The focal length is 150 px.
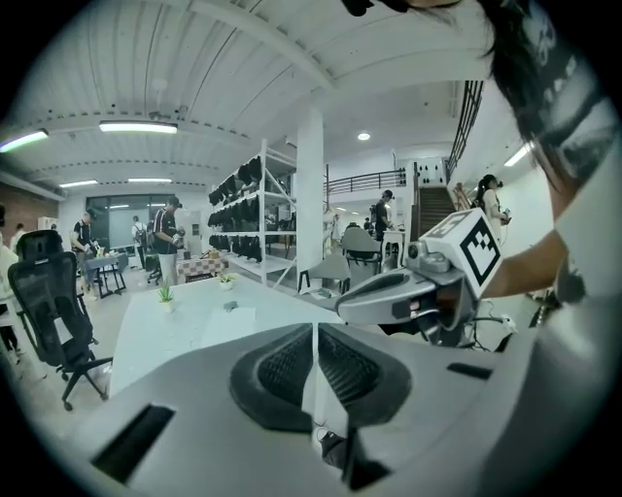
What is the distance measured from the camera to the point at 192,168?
10.258 ft

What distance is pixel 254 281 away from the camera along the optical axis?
30.73 inches

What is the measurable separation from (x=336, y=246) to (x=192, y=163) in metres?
4.256

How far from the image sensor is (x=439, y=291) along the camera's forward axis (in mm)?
117

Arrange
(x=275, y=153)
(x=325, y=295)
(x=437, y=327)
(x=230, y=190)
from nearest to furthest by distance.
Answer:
1. (x=437, y=327)
2. (x=325, y=295)
3. (x=275, y=153)
4. (x=230, y=190)

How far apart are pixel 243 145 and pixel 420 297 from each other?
3.350 m

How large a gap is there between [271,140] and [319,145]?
1609 mm

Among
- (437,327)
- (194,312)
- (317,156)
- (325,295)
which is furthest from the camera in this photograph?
(317,156)

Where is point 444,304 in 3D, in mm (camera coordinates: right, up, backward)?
(141, -59, -119)

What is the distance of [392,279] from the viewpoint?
6.93 inches

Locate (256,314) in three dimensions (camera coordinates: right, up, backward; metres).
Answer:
(-0.196, -0.229, -0.466)

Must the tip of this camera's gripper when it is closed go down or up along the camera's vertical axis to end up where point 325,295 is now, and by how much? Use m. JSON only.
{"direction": "down", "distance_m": 0.371}

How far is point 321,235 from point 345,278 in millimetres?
657

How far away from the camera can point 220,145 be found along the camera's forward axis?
2445 mm

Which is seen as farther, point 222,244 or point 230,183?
point 222,244

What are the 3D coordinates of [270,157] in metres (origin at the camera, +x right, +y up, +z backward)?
(-0.457, 1.010, -1.418)

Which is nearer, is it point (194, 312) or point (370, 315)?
point (370, 315)

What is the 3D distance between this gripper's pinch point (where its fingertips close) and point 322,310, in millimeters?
445

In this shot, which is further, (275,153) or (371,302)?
(275,153)

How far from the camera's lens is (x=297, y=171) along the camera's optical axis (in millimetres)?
1654

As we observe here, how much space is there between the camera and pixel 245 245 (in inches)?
62.81

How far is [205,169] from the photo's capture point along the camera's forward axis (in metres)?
3.398

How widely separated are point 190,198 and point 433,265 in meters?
6.003

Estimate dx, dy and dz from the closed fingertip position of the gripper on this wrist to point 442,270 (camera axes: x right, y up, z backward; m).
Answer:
(0.125, 0.032, -0.010)

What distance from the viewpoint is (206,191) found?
435.0 cm

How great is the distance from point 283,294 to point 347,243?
4.163 ft

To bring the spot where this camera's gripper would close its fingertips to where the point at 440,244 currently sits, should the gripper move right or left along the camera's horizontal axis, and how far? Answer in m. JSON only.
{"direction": "right", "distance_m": 0.126}
